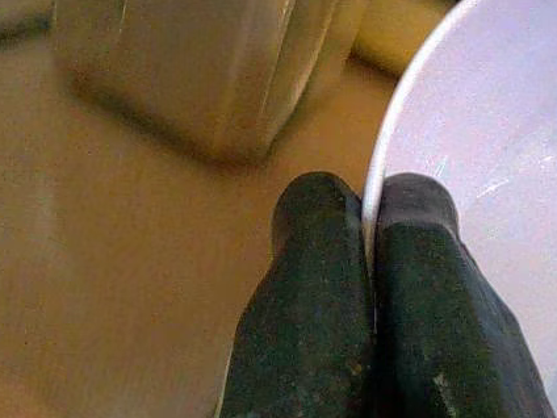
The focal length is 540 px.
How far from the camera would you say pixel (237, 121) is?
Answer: Depth: 20.7 centimetres.
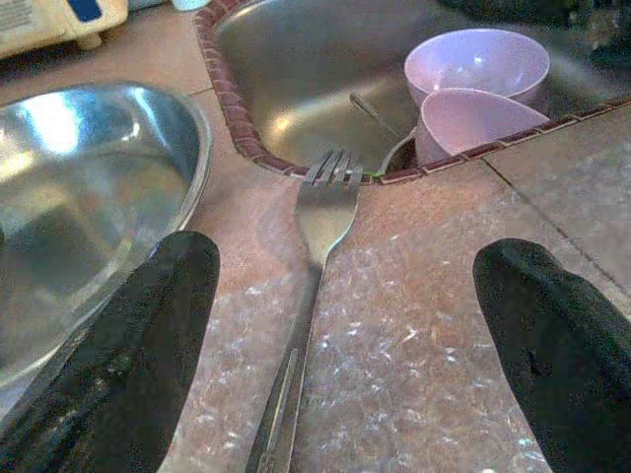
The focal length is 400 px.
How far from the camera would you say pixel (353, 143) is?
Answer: Depth: 42.2 centimetres.
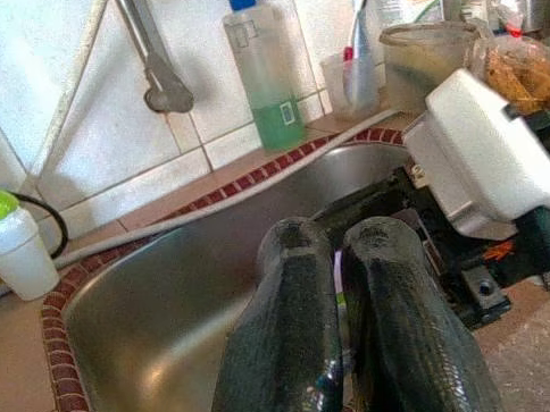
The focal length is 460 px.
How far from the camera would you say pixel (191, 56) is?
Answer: Depth: 56.1 centimetres.
